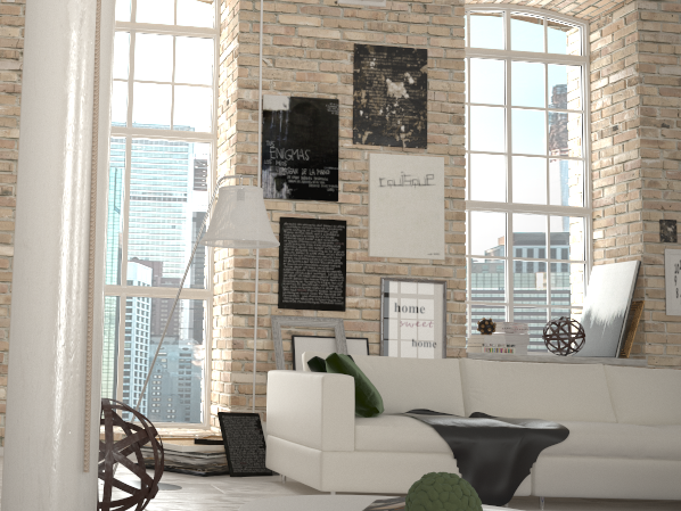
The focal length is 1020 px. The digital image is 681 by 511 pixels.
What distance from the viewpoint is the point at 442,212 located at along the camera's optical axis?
26.3 feet

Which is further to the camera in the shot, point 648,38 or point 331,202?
point 648,38

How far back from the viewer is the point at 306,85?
7778 mm

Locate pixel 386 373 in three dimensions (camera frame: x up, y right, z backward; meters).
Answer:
(-0.71, 0.26, -6.36)

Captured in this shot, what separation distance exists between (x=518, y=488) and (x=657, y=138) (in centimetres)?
400

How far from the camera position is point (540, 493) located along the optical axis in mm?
5732

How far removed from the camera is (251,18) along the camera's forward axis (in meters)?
7.68

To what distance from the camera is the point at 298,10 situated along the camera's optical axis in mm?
7814

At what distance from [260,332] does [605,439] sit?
255 cm

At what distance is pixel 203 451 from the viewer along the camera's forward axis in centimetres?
639

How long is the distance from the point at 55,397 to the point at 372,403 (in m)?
3.40

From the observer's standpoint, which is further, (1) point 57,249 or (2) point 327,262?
(2) point 327,262

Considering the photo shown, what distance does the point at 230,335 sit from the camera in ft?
24.5

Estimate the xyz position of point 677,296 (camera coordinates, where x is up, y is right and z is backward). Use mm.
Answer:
(-309, 2514, -8604)

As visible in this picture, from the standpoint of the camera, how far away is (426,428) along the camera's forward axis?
5.57 metres

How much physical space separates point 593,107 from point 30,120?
24.3 ft

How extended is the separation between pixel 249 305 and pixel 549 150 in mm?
3185

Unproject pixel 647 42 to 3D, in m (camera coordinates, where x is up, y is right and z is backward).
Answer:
(1.69, 2.37, -8.76)

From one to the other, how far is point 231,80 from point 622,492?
12.9 feet

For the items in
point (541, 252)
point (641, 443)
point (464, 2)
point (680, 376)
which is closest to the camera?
point (641, 443)

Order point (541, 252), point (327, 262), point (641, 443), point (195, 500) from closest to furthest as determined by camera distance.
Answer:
point (195, 500)
point (641, 443)
point (327, 262)
point (541, 252)

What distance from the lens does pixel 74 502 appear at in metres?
2.38

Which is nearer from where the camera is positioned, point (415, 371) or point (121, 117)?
point (415, 371)
